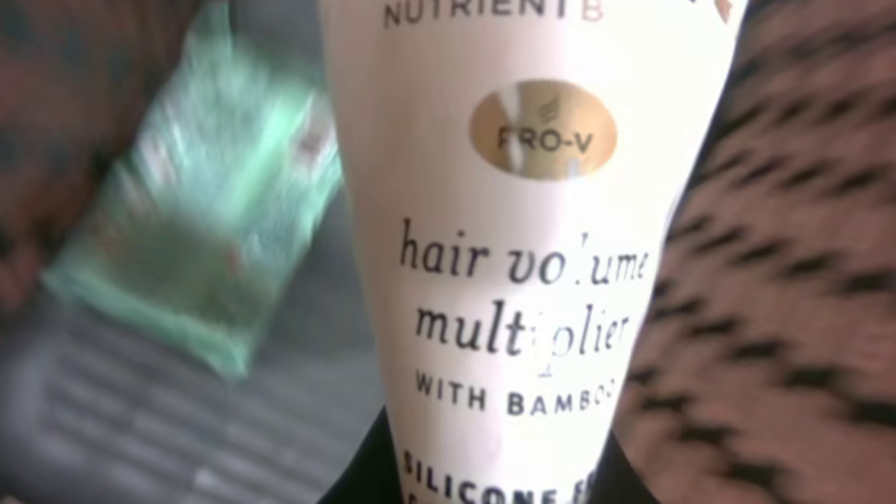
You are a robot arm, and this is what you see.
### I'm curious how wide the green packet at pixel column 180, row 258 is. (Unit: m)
The physical width of the green packet at pixel column 180, row 258 comes out to 0.080 metres.

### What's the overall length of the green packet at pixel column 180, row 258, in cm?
A ruler laid along the green packet at pixel column 180, row 258 would read about 12.7 centimetres.

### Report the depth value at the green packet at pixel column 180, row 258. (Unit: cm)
Seen from the camera, the green packet at pixel column 180, row 258 lies at a depth of 21.0 centimetres.

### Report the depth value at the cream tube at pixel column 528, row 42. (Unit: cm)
The distance between the lens and the cream tube at pixel column 528, row 42 is 4.8 centimetres.

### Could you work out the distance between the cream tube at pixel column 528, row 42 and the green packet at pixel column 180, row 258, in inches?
The segment joining the cream tube at pixel column 528, row 42 and the green packet at pixel column 180, row 258 has a length of 8.2 inches.

